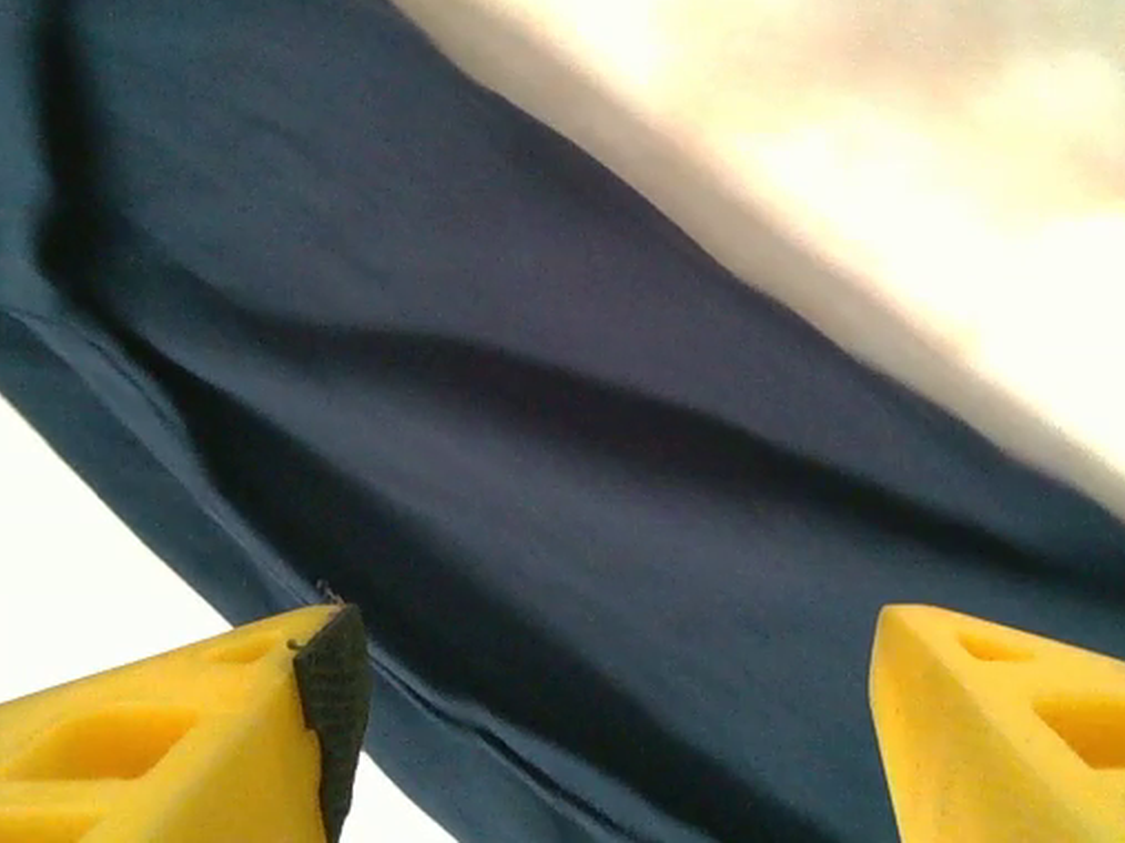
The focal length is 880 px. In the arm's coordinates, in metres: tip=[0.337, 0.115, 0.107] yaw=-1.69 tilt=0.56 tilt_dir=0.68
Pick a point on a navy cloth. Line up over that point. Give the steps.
Navy cloth: at (480, 422)
Going straight down, the gripper lands at: (796, 465)
Error right in the picture ≈ -0.072 m
Error up in the picture ≈ 0.004 m
Picture right, in the arm's axes = (cos(yaw), sin(yaw)) = (cos(-1.69), sin(-1.69)) = (-0.119, -0.993)
Picture up, in the arm's axes = (-sin(yaw), cos(yaw)) = (0.993, -0.119)
Move = error right × picture right + error up × picture up = -0.072 × (-0.119, -0.993) + 0.004 × (0.993, -0.119) = (0.013, 0.071) m
Goal = tip + move = (0.337, 0.115) + (0.013, 0.071) = (0.350, 0.186) m
Length of the move = √(0.013² + 0.071²) = 0.072 m
Already lined up (within 0.02 m)? 0.072 ≥ 0.02, so no
